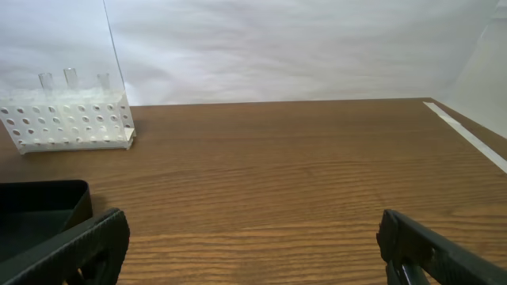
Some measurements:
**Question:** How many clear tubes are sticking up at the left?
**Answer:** Three.

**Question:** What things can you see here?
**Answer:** A white rack with holes, clear tubes, a black bin, a wooden table, a white strip and black gripper fingers.

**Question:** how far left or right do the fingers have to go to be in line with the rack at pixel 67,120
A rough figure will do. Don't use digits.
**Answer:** thirty-two centimetres left

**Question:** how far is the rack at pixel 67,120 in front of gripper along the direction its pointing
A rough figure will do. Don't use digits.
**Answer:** twenty-eight centimetres

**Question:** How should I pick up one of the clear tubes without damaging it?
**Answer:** Grip it gently and lift straight up.

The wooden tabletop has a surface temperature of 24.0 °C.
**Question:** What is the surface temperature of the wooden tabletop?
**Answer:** The wooden tabletop's surface temperature is 24.0 °C.

